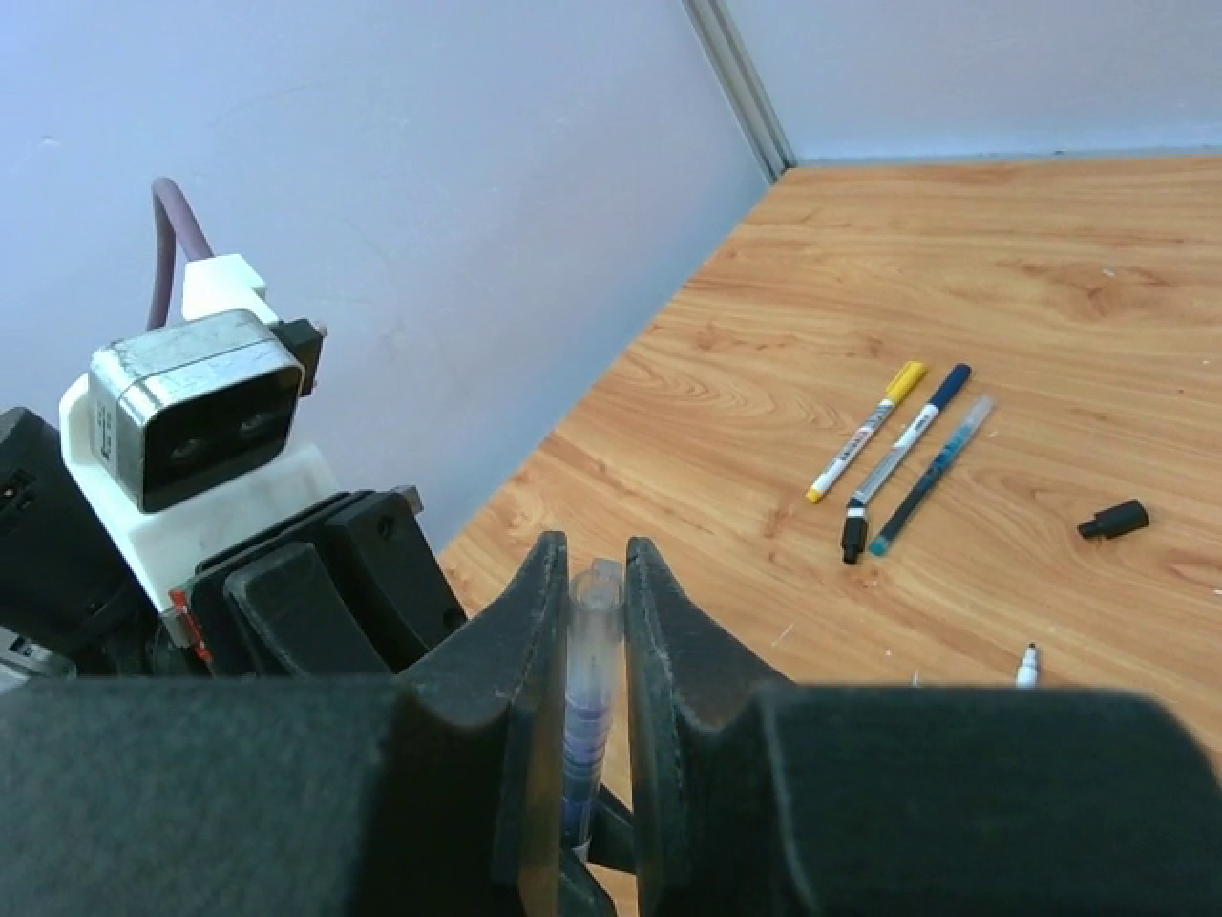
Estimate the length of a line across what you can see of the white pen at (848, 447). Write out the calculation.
Actual span ~ 13.9 cm
Edge pixels: (808, 497), (919, 363)
Apparent span = sqrt((919 - 808)**2 + (497 - 363)**2) = 174 px
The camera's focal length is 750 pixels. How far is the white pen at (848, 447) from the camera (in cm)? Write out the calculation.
Distance from the camera = focal length * actual span / apparent span = 750 * 13.9 / 174 = 59.9 cm
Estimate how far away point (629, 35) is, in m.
0.800
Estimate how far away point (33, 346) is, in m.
0.592
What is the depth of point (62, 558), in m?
0.216
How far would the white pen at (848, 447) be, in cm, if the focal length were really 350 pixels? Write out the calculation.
Distance from the camera = focal length * actual span / apparent span = 350 * 13.9 / 174 = 28.0 cm
